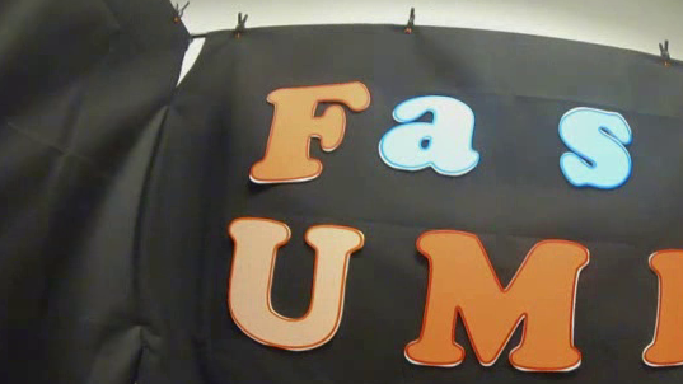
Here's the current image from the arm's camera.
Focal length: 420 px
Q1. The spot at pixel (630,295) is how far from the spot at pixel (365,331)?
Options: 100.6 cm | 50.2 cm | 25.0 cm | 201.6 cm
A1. 50.2 cm

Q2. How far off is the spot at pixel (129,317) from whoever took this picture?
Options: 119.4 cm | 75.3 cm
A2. 75.3 cm

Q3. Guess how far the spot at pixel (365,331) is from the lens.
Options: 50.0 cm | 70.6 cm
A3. 70.6 cm

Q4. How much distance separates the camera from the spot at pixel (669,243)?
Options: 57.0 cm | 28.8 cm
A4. 57.0 cm

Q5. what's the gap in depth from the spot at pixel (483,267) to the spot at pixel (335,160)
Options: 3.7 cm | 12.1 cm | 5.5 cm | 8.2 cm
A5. 12.1 cm

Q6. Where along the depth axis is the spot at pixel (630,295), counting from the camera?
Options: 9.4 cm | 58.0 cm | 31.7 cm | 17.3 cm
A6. 58.0 cm

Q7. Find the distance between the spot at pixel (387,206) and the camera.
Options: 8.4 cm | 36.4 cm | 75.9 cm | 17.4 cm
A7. 75.9 cm

